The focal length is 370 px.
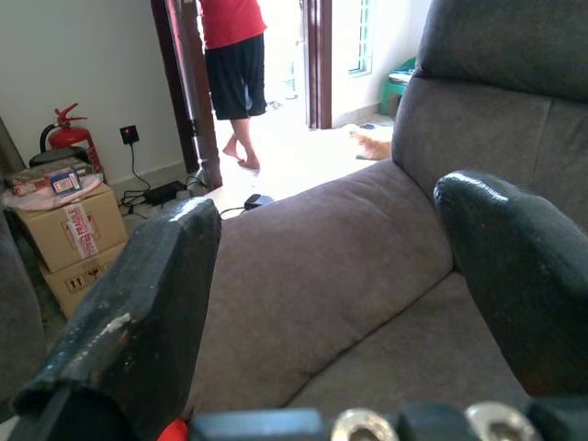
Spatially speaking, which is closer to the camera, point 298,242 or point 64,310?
point 298,242

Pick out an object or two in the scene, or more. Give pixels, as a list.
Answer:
- person (231, 54)

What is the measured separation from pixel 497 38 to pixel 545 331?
25.57 inches

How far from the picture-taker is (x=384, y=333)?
0.536m

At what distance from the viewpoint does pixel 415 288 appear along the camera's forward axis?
0.594 m

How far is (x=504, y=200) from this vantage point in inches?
2.97

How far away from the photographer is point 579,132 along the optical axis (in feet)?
1.718

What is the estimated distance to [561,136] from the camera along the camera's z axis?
1.756ft

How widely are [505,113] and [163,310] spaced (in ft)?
2.165

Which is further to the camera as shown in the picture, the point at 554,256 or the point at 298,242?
the point at 298,242

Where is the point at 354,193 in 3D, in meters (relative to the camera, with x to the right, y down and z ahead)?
(0.107, -0.043, 0.652)

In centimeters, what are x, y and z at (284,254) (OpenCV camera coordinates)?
(-1.3, 5.1, 51.4)

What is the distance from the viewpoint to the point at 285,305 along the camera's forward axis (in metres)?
0.474

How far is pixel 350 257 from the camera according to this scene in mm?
547

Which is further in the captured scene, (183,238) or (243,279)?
(243,279)

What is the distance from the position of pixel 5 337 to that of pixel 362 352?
31.07 inches

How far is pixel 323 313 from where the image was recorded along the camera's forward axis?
1.615ft

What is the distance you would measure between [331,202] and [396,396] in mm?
304
